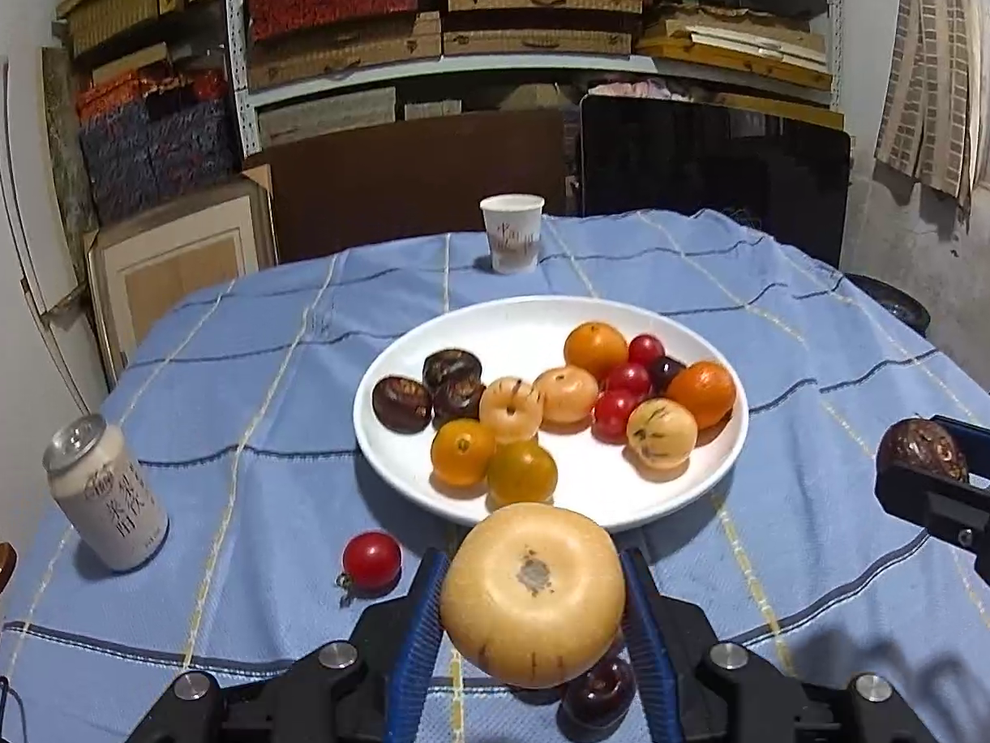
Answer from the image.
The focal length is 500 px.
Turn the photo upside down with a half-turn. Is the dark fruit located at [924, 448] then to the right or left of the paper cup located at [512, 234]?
left
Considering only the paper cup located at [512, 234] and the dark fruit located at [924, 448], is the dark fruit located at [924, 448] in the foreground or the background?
the foreground
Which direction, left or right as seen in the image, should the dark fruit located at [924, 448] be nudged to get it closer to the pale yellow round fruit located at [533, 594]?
left
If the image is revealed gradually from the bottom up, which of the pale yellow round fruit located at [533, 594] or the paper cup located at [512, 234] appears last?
the paper cup
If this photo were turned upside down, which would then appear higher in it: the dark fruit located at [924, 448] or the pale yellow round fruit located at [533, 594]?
the pale yellow round fruit
